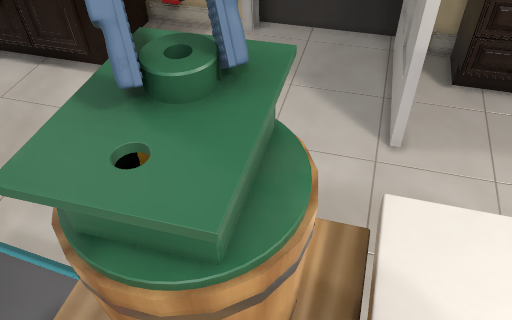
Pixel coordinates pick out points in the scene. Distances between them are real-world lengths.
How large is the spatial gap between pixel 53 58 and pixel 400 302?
2.279m

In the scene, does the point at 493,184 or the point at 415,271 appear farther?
the point at 493,184

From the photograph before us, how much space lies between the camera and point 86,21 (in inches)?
77.44

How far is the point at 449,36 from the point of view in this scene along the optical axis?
211.8 cm

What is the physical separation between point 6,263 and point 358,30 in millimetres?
1968

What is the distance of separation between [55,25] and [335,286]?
1942 mm

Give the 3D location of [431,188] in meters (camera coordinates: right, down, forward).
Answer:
(0.614, 0.100, 1.542)

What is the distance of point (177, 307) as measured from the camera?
252mm

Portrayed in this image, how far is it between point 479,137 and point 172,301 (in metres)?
1.754

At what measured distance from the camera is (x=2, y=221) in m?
1.476

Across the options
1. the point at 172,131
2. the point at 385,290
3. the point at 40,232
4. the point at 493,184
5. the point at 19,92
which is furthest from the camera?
the point at 19,92

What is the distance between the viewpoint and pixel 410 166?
162.2 centimetres

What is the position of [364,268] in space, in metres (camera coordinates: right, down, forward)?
(0.111, 0.111, 0.450)

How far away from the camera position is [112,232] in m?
0.257

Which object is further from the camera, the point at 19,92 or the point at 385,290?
the point at 19,92

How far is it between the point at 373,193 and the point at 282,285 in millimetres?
1298

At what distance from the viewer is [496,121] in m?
1.797

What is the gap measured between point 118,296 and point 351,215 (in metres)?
1.276

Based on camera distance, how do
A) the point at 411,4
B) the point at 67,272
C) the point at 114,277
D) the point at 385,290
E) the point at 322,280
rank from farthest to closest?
the point at 411,4 > the point at 67,272 > the point at 322,280 > the point at 385,290 > the point at 114,277

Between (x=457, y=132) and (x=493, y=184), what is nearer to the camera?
(x=493, y=184)

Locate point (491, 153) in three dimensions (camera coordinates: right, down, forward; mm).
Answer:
(889, -25, 1664)

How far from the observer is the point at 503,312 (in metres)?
0.349

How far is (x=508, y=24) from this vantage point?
1656mm
